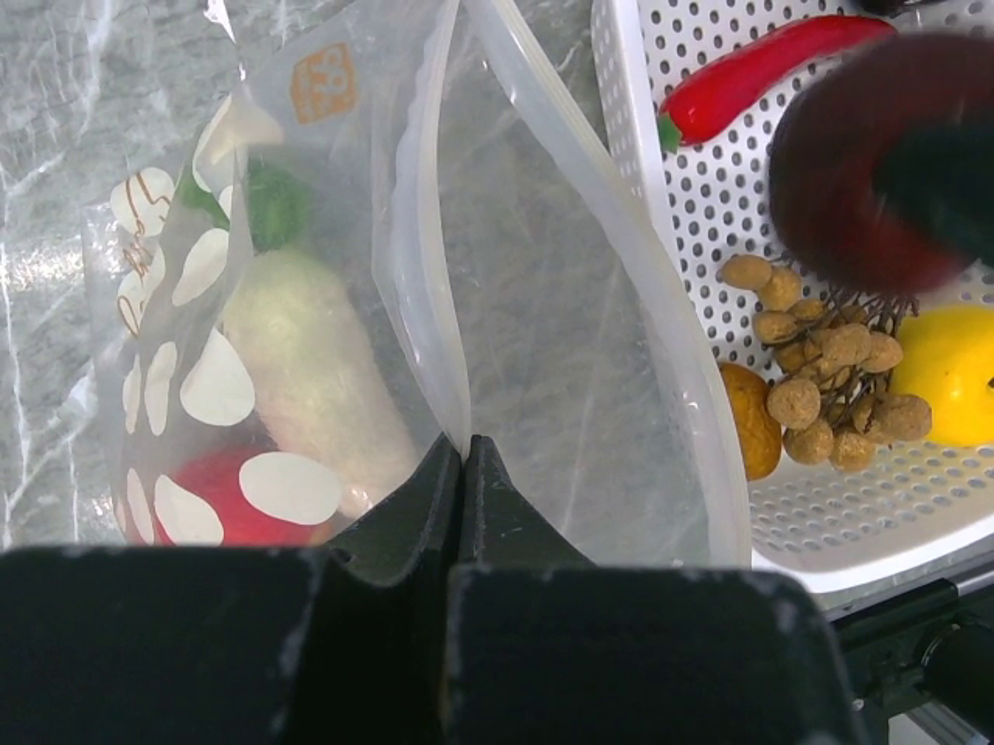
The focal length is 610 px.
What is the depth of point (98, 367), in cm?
28.7
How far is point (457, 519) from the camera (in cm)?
10.0
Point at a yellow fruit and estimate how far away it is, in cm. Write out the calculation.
Location: (951, 365)
Opposite edges: (941, 308), (941, 443)
Apparent span = 443 - 308 = 135 px
True span ≈ 7.4 cm
Depth = focal length × true span / apparent span = 610 × 7.4 / 135 = 33.4 cm
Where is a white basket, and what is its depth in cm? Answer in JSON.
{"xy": [707, 202], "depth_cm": 33.1}
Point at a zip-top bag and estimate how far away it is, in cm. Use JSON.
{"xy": [528, 311], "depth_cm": 32.7}
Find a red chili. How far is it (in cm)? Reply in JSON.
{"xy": [761, 70], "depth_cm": 29.7}
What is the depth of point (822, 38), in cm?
30.1
